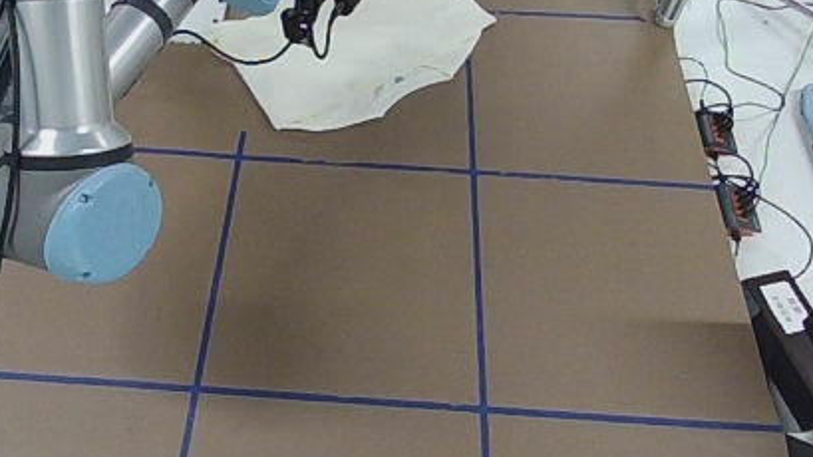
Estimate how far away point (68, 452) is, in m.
0.974
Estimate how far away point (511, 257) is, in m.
1.143
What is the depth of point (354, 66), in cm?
136.1
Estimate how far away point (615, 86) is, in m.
1.349
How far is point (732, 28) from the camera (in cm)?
158.3
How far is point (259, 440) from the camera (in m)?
0.982
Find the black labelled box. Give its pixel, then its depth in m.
(810, 392), 1.072 m
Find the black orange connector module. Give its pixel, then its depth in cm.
(716, 124), 137.7 cm
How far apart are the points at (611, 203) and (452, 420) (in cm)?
45.8
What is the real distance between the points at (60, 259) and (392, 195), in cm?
65.0
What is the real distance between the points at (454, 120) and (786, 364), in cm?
63.3
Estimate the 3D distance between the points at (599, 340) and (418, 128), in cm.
46.1
